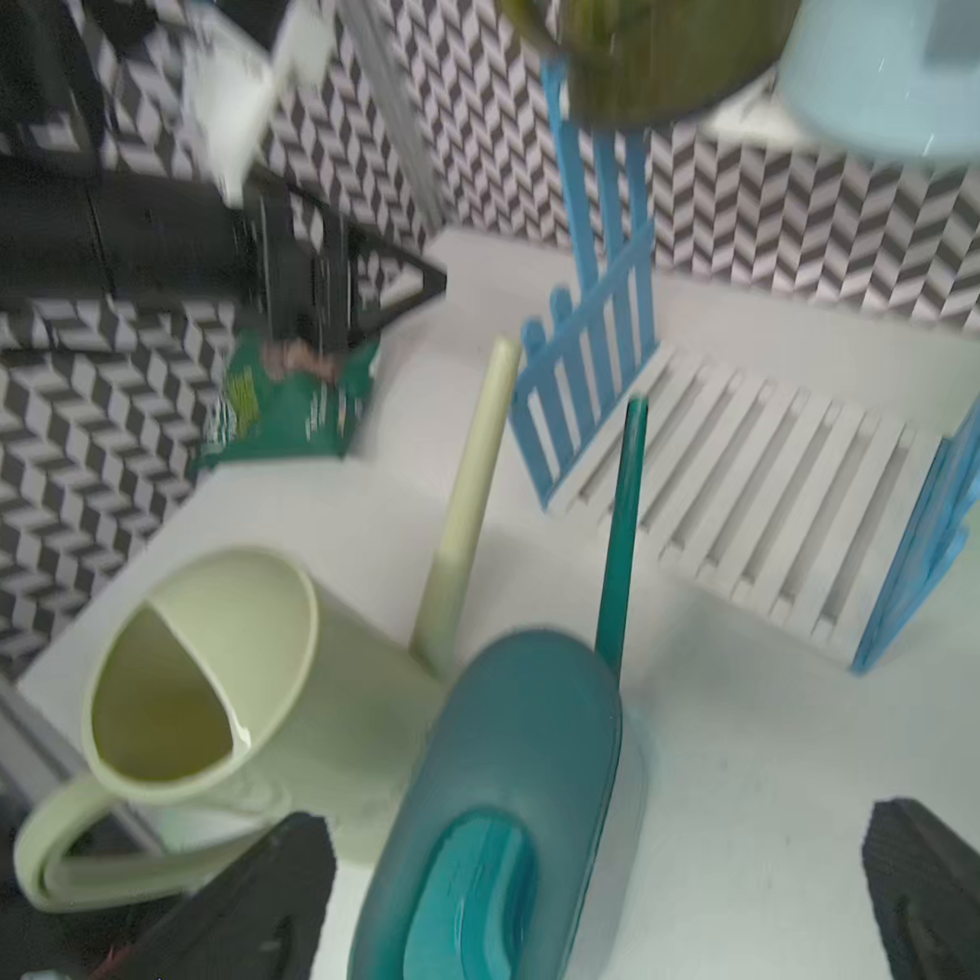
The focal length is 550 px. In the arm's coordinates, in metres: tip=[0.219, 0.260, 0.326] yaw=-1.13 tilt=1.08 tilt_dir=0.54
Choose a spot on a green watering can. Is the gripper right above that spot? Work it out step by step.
Green watering can: pixel (657, 59)
Spot straight below the gripper: (644, 891)
Offset right in the image ≈ 0.044 m
Offset up in the image ≈ 0.286 m
Image right, in the arm's axes = (cos(yaw), sin(yaw)) = (cos(-1.13), sin(-1.13)) = (0.427, -0.904)
Image up, in the arm's axes = (-sin(yaw), cos(yaw)) = (0.904, 0.427)
Move = offset right × image right + offset up × image up = 0.044 × (0.427, -0.904) + 0.286 × (0.904, 0.427) = (0.277, 0.082) m
New position = tip + move = (0.219, 0.260) + (0.277, 0.082) = (0.496, 0.342) m
Distance to move = √(0.277² + 0.082²) = 0.289 m
Lined up (within 0.02 m)? 0.289 ≥ 0.02, so no
